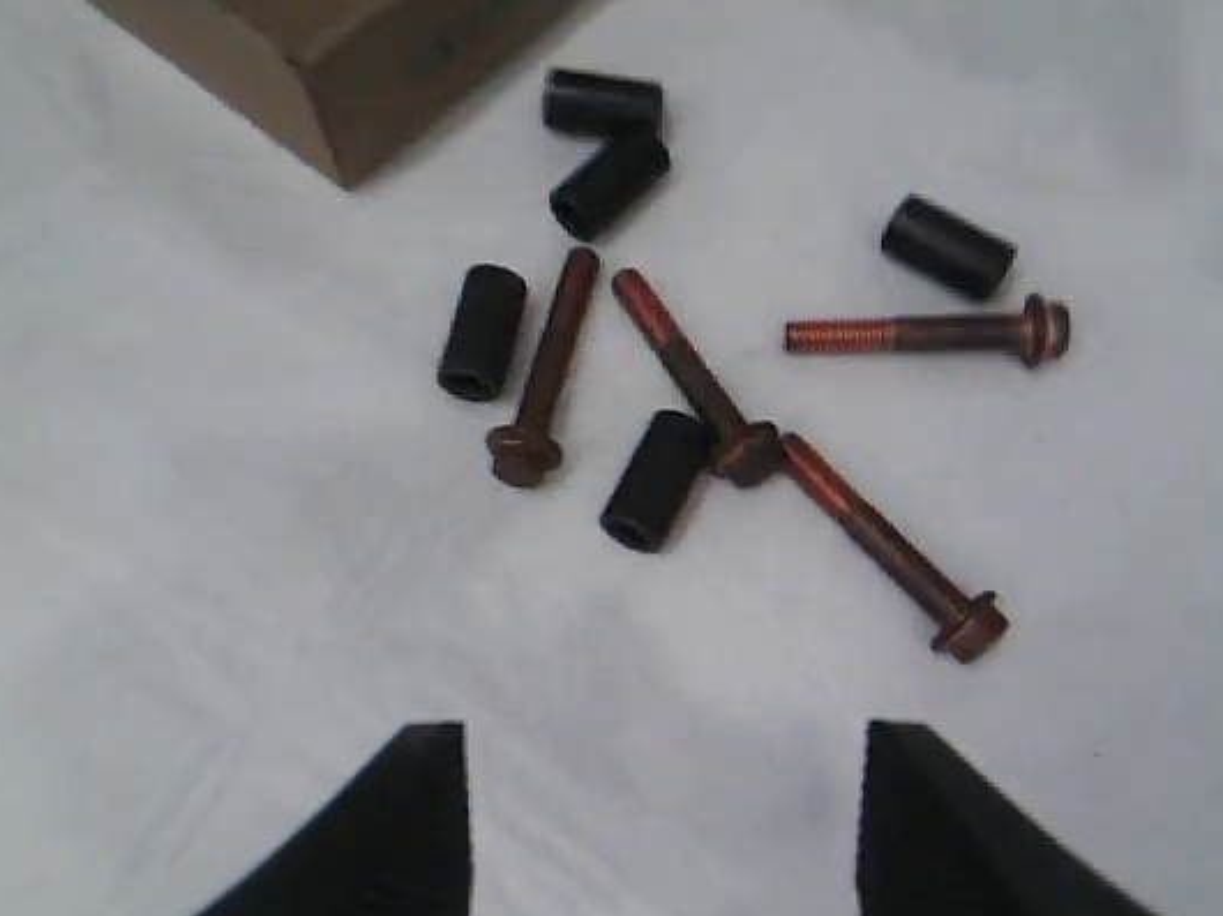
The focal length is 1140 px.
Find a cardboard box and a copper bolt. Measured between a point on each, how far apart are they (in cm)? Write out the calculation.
Cardboard box: at (344, 81), depth: about 28.6 cm
Copper bolt: at (1037, 335), depth: about 28.2 cm
Gap in the image plane: about 18.3 cm
Depth gap = 28.6 - 28.2 = 0.4 cm
Total distance = sqrt(gap in the image plane^2 + depth gap^2) = sqrt(18.3^2 + 0.4^2) = 18.3 cm
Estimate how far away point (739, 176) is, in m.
0.309
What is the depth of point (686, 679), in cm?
25.8
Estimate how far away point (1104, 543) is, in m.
0.270
